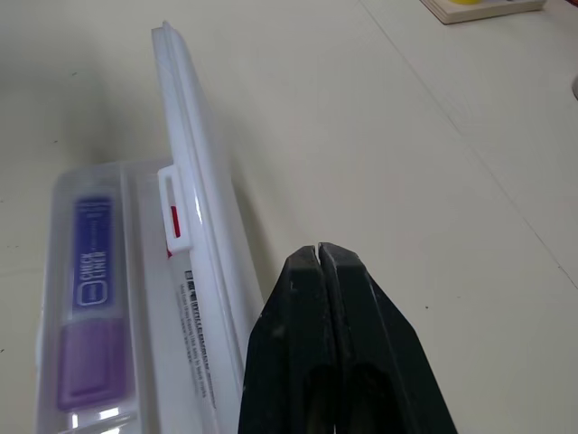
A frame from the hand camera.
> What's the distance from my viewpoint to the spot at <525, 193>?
approx. 0.25 m
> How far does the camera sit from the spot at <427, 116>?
approx. 0.28 m
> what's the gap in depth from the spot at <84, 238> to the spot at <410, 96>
approx. 0.10 m
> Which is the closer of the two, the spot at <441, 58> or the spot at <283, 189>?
the spot at <283, 189>
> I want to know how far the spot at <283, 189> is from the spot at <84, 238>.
approx. 0.12 m
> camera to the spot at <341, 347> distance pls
approx. 0.06 m
